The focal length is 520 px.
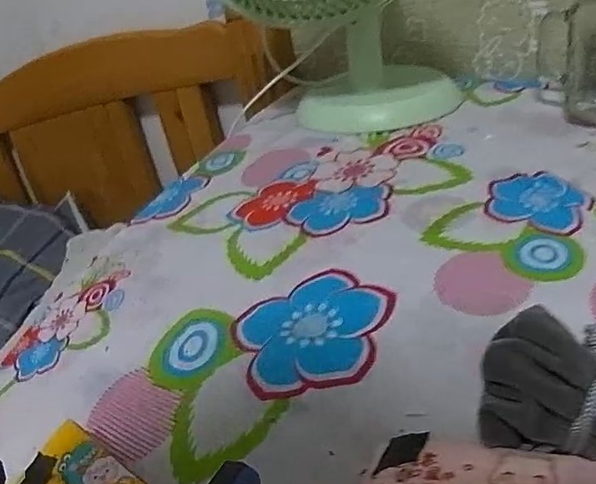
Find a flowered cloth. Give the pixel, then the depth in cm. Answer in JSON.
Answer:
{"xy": [361, 226], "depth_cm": 33.5}

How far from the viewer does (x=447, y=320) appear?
9.62 inches

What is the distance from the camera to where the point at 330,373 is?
0.771 feet

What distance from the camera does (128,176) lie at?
87.7 cm

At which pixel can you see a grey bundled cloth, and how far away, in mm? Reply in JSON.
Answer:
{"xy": [545, 385], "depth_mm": 155}

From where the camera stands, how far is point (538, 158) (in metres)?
0.372

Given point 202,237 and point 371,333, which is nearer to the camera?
point 371,333

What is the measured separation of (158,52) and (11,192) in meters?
0.612

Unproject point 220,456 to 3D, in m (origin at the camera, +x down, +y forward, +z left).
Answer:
(0.091, 0.211, 0.037)

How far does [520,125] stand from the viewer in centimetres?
43.2

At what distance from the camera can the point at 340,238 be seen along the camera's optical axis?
0.330m

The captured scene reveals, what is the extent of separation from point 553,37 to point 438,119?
0.620 feet

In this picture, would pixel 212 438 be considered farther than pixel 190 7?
No

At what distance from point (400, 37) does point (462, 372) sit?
19.17 inches

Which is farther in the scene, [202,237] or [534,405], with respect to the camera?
[202,237]

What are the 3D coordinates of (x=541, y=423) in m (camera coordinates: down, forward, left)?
(0.063, 0.157, -0.084)

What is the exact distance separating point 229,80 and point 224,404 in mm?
568

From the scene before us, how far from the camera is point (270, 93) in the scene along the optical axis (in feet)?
2.138

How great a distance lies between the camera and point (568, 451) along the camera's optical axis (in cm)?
15.2
